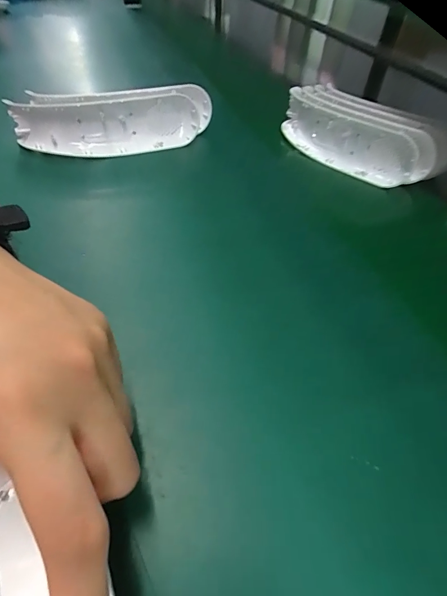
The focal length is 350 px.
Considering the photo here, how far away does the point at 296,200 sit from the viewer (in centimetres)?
47.7

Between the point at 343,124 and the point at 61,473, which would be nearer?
the point at 61,473

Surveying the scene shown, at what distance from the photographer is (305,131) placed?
42.7 cm

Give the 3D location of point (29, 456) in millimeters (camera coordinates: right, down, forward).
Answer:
(-55, 45, 97)

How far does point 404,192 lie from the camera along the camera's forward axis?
0.371 metres

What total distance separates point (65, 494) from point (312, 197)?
1.409 ft

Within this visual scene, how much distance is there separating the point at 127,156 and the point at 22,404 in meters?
0.334

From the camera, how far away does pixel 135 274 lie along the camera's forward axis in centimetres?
47.5

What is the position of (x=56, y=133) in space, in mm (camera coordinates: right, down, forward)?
(-173, -171, 358)

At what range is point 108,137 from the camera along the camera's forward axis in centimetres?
37.0

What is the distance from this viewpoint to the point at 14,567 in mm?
118

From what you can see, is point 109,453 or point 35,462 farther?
point 109,453

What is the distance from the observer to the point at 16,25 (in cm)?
86.2

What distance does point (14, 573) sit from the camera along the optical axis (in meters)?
0.117

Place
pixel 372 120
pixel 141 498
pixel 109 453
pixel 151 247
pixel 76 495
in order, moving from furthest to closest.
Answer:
pixel 151 247 > pixel 372 120 > pixel 141 498 > pixel 109 453 > pixel 76 495

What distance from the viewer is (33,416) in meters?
0.101

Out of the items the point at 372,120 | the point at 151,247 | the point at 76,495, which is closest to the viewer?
the point at 76,495

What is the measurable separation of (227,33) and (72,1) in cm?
89.7

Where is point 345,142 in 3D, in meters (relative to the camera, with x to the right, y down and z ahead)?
(0.135, -0.173, 0.388)

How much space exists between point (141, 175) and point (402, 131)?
27.9cm

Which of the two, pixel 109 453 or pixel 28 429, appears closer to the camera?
pixel 28 429

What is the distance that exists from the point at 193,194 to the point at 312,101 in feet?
0.576

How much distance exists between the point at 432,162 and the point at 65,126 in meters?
0.372
